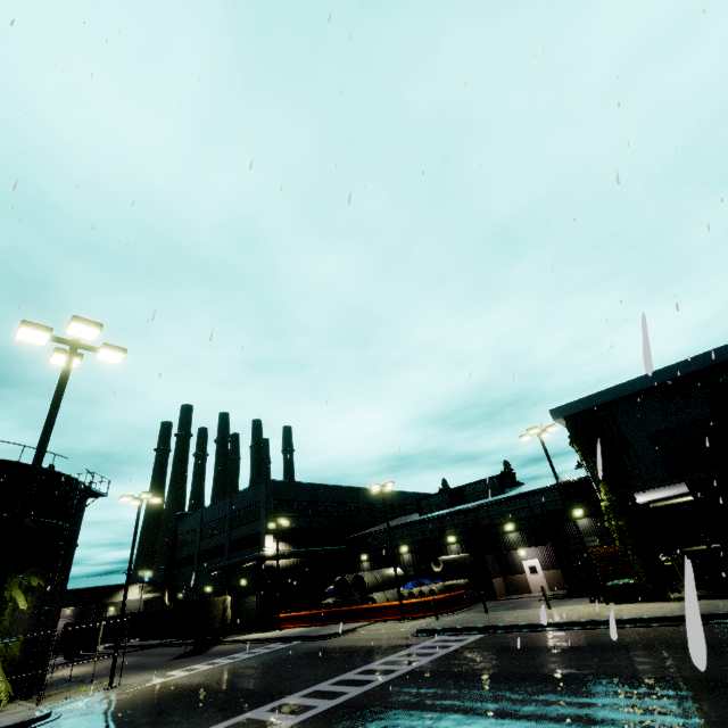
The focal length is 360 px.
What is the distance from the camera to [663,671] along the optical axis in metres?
9.80

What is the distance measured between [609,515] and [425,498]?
24.1m

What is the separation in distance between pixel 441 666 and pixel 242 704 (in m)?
7.44

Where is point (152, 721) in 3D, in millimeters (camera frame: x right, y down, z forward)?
(-7445, 12623, 12844)

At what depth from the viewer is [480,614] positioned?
23.5m

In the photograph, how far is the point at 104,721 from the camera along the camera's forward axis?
13875mm

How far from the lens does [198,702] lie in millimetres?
14445

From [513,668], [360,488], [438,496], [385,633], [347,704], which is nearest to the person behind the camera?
[347,704]

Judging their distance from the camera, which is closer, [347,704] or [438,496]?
[347,704]

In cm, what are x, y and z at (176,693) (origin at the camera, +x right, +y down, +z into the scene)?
(-856, 1507, 1666)

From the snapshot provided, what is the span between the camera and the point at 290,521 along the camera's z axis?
43.9 meters

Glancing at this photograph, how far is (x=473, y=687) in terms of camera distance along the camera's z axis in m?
11.0

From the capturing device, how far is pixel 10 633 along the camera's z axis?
66.0 ft

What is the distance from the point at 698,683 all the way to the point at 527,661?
5399 millimetres

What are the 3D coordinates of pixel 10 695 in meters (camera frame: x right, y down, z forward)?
(-19.12, 17.95, 19.70)

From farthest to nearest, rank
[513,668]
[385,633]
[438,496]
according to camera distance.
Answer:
[438,496]
[385,633]
[513,668]

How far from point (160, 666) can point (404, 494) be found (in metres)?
42.1

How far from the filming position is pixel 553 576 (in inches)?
1220

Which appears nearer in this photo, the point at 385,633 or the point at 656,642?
the point at 656,642

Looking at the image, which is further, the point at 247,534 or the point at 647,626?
the point at 247,534

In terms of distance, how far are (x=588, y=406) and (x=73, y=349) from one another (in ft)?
81.8

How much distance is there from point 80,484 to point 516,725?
98.7ft

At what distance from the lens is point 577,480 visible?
2998 centimetres
